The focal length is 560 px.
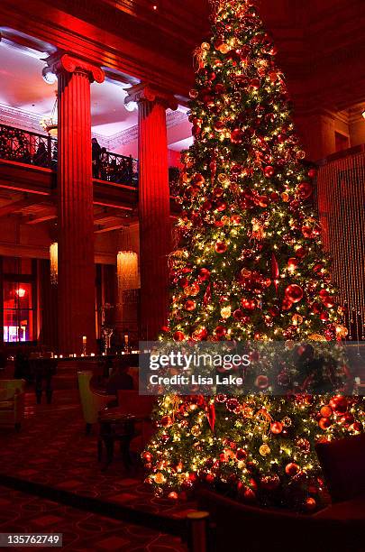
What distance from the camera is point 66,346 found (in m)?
10.8

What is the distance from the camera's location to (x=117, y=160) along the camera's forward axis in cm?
1602

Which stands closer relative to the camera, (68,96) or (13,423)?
(13,423)

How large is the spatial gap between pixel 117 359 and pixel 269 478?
7.79m

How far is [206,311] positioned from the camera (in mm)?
4121

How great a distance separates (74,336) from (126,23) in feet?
22.8

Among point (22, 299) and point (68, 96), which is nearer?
point (68, 96)

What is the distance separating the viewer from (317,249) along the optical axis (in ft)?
13.9

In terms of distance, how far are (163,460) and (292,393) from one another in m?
1.11

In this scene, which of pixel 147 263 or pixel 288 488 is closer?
pixel 288 488

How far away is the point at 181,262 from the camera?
14.4 ft

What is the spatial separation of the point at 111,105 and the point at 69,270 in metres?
7.22

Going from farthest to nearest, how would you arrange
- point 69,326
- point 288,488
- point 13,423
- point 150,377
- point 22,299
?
point 22,299
point 69,326
point 13,423
point 150,377
point 288,488

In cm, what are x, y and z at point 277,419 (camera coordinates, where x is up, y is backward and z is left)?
(-100, -386, -66)

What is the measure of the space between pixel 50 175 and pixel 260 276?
942 centimetres

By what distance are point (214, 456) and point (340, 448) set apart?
1232 mm

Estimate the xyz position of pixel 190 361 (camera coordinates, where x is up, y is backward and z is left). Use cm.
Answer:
(-63, -413, -6)

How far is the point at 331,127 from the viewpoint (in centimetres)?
1569

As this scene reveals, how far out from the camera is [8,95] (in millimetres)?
15289

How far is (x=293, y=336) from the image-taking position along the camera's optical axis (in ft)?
12.9

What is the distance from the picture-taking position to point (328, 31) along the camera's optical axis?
14.5 m

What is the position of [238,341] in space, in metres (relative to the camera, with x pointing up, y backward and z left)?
(-0.47, -3.98, -0.40)

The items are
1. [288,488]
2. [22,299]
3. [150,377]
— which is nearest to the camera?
[288,488]
